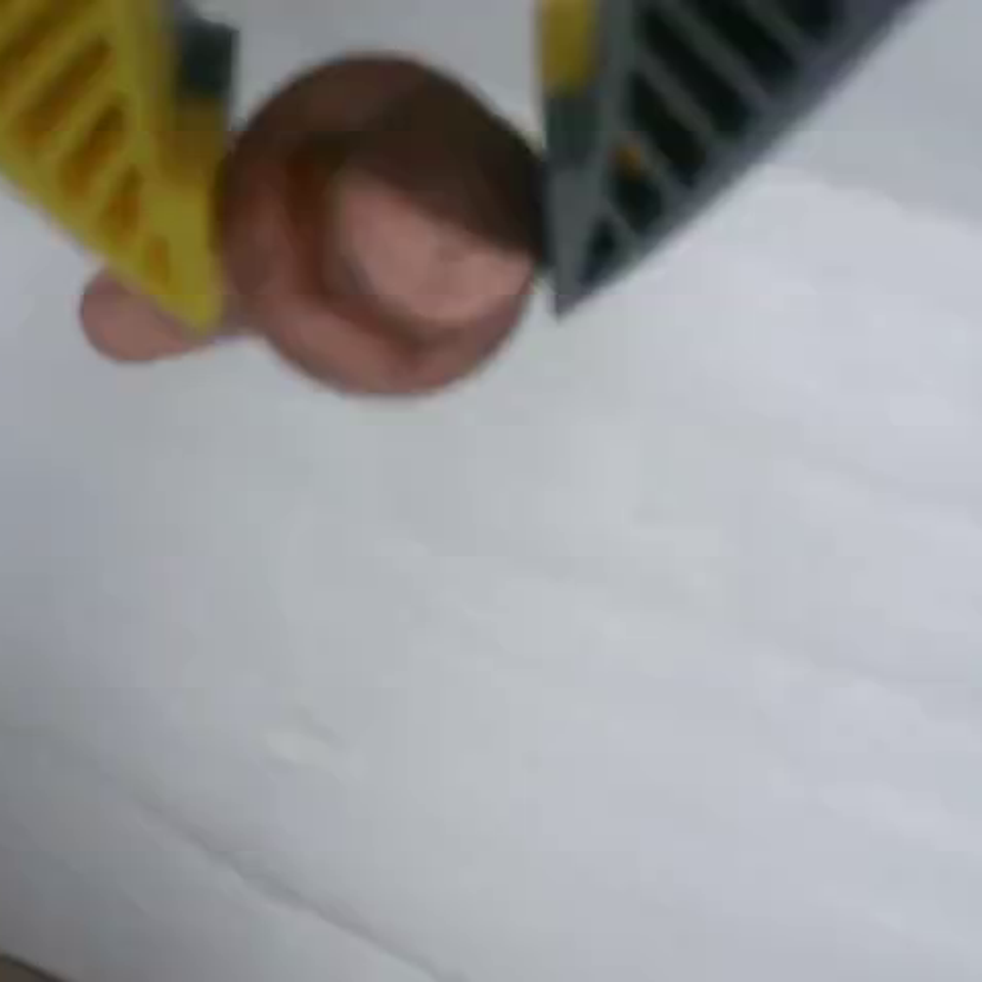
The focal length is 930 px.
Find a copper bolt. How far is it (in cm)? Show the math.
Position in the image: (385, 234)
Endpoints: (379, 58), (379, 391)
Size in the image = 391 - 58 = 333 px
Physical size ≈ 3.3 cm
Depth = focal length · physical size / size in the image = 930 · 3.3 / 333 = 9.2 cm
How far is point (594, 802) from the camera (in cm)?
25.0
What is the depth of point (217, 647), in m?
0.24
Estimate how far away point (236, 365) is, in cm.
23.2
